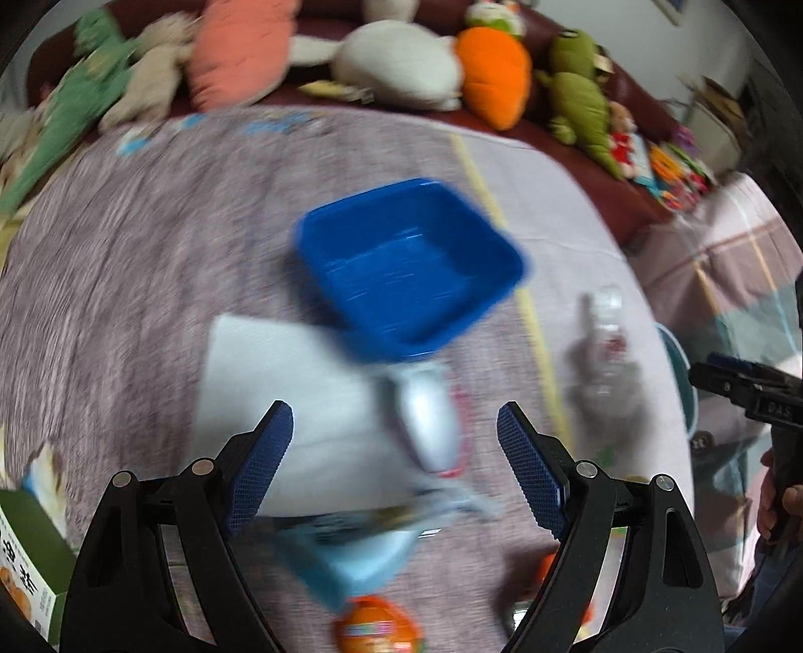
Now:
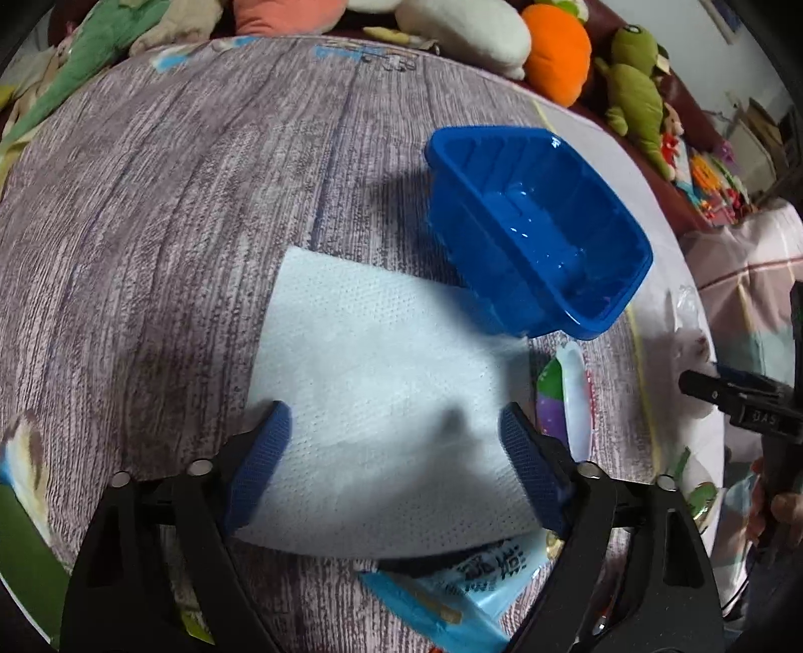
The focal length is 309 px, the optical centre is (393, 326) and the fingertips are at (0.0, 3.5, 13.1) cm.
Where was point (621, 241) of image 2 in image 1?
[501, 263]
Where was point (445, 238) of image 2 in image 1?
[325, 296]
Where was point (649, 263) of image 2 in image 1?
[522, 280]
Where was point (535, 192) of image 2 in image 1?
[430, 232]
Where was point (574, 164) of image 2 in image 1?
[451, 203]
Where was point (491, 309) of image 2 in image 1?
[369, 344]
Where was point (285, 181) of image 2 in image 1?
[219, 262]
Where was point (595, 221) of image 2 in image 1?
[477, 249]
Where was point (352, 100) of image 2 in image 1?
[274, 176]
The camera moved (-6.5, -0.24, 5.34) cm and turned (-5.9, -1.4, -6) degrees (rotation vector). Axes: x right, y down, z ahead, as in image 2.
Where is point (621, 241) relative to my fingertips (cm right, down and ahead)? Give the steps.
In image 1: (501, 263)
Lens distortion: too large to triangulate
Estimated depth ≈ 17.1 cm
Right of the camera ≈ 16.4 cm
Down from the camera ≈ -6.1 cm
From the fingertips = (right, down, depth) − fingertips = (16.4, -6.1, 17.1) − (0.0, 3.5, 13.1) = (16.4, -9.6, 4.0) cm
Would the fingertips close on that exact spot? no
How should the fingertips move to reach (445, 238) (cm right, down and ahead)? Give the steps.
In image 1: (325, 296)
Lens distortion: small
Corrected for the turn = (325, 296) rotated by (5.9, 1.4, 6) degrees = (337, 257)
Disparity in x = 337 − 445 = -108 px
Pixels from centre = 337 − 393 = -56 px
Depth = (focal length × move right − pixels from centre × move ahead) / disparity = (309 × (-6.5) − (-56) × 5.34) / (-108) = (-2008.5 − (-299.04)) / (-108) = -1709.46 / (-108) = 15.8 cm
Right of the camera ≈ 2.8 cm
Down from the camera ≈ -4.7 cm
From the fingertips = (right, down, depth) − fingertips = (2.8, -4.7, 15.8) − (0.0, 3.5, 13.1) = (2.8, -8.2, 2.7) cm
Would the fingertips close on that exact spot? no
